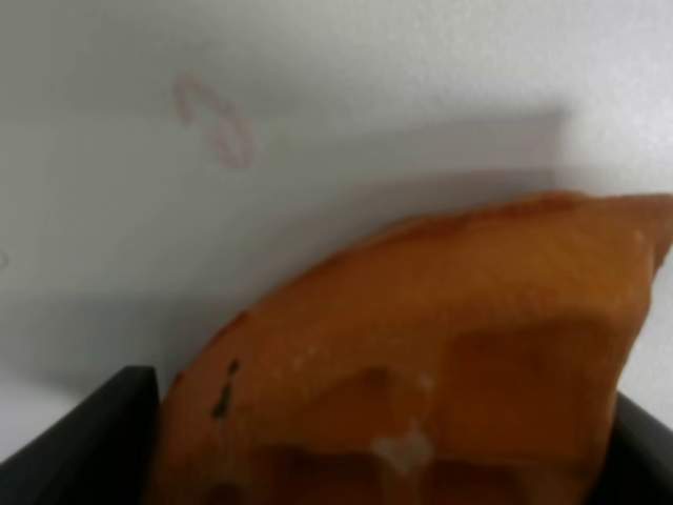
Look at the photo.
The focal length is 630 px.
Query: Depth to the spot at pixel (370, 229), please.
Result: About 4.4 inches.
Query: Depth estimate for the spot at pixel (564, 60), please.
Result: About 3.8 inches.
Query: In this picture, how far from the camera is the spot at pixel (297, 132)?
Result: About 4.0 inches.
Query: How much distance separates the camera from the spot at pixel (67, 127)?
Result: About 4.1 inches.
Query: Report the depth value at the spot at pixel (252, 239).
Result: About 4.4 inches.
